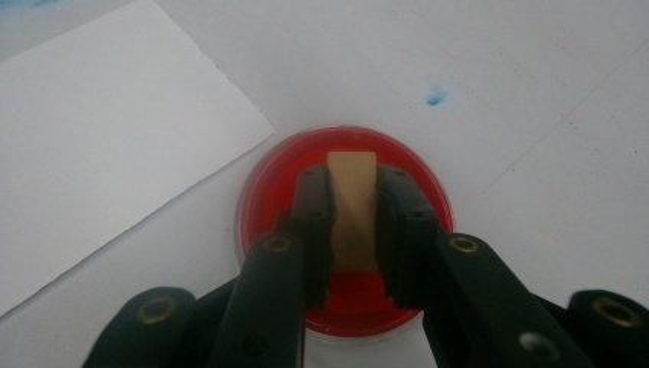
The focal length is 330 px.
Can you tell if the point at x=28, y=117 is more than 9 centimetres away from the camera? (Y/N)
Y.
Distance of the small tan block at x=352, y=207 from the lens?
9.6 centimetres.
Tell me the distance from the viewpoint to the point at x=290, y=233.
7.7 centimetres.
